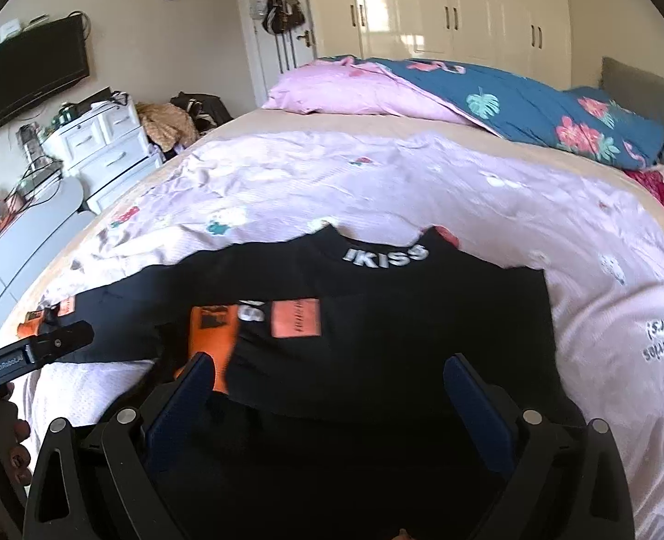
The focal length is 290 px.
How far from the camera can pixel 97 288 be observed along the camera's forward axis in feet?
1.031

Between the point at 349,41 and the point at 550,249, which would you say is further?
the point at 349,41

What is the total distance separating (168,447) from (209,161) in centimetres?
69.0

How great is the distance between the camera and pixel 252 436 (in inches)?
6.95

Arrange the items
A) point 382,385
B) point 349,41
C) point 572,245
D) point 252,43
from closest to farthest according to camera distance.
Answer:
1. point 382,385
2. point 572,245
3. point 349,41
4. point 252,43

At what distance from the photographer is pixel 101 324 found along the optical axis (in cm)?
26.3

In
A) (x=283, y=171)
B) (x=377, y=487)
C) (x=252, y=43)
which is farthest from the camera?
(x=252, y=43)

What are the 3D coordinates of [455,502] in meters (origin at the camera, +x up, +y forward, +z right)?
(-0.149, 0.123, 0.081)

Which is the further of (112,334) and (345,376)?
(112,334)

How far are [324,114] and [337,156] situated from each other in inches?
24.36

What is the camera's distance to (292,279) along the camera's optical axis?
0.979 ft

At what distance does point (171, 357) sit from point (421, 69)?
118.9cm

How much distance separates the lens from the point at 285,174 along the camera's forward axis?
0.512 meters

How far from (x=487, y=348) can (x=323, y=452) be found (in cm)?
15.7

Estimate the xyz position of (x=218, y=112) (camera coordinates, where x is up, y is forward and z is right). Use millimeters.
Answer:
(1268, 1885, -903)

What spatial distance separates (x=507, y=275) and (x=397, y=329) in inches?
5.70

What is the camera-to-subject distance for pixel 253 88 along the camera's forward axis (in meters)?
2.844

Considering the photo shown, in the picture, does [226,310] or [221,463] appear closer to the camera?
[221,463]

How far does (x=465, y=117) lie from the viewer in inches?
31.43

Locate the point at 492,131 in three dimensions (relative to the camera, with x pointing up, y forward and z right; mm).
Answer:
(462, 746, 530)

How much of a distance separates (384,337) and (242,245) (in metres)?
0.209

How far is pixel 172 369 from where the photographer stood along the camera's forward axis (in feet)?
0.709

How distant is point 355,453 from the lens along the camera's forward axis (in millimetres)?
163
